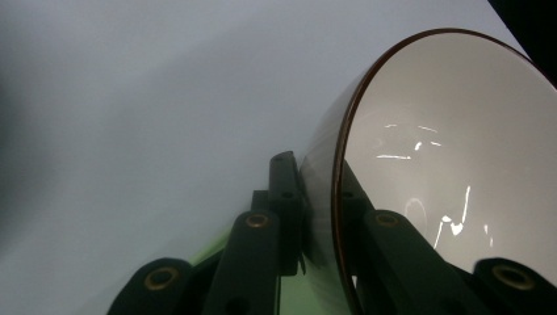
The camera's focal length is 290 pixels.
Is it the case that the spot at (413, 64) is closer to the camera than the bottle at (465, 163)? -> I don't see the bottle anywhere in the frame.
camera to the spot at (113, 273) distance pls
Roughly is fine. -> 124 millimetres
Check whether the camera can see a bowl. -> yes
